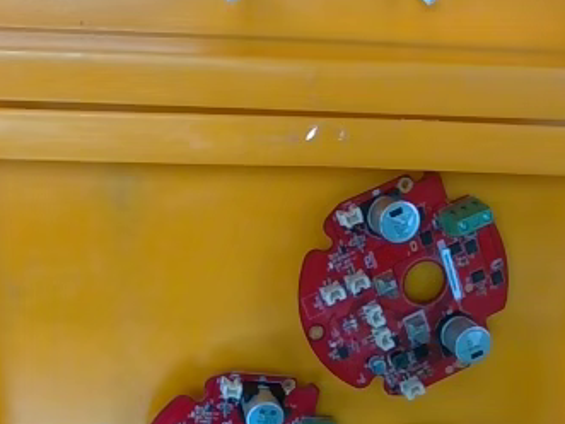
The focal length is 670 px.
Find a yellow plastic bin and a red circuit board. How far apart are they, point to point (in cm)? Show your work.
Yellow plastic bin: pixel (67, 173), depth ≈ 26.6 cm
Red circuit board: pixel (338, 294), depth ≈ 26.5 cm
Offset in the image plane ≈ 11.8 cm
Depth offset = 26.6 - 26.5 = 0.1 cm
Distance = sqrt(offset in the image plane^2 + depth offset^2) = sqrt(11.8^2 + 0.1^2) = 11.8 cm
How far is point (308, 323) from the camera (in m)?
0.27
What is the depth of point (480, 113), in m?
0.20
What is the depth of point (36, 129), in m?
0.20
